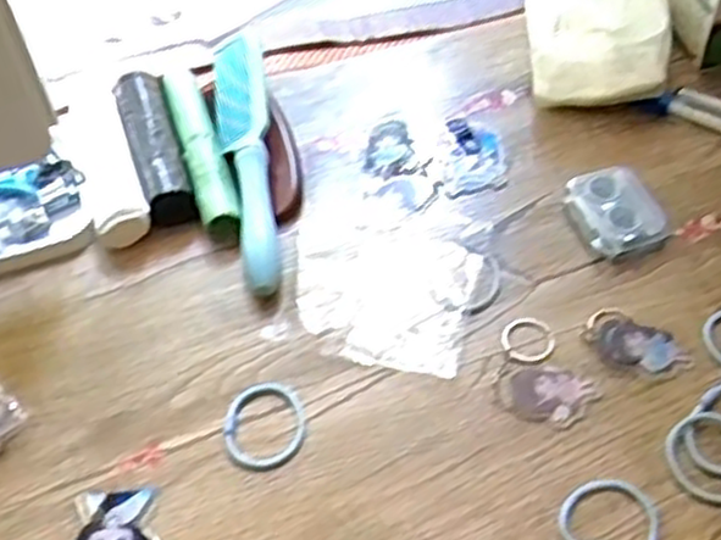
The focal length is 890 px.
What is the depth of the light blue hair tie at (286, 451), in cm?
48.8
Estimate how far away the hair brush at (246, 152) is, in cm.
59.3
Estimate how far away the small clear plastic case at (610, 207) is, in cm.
57.1
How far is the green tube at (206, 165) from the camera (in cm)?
61.0
